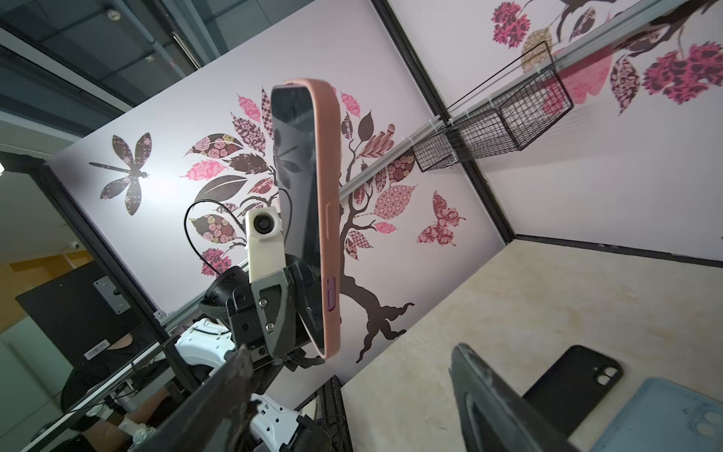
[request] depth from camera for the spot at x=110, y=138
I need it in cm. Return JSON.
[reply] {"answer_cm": 68.0}
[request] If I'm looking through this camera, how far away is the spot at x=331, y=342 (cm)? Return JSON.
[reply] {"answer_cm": 14.5}
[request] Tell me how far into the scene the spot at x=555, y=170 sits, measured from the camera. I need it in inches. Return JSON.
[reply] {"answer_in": 24.9}
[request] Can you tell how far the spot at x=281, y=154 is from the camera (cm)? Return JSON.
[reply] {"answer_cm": 15.3}
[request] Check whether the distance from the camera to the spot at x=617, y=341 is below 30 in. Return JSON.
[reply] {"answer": true}
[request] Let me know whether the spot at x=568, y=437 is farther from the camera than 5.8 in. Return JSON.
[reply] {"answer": true}
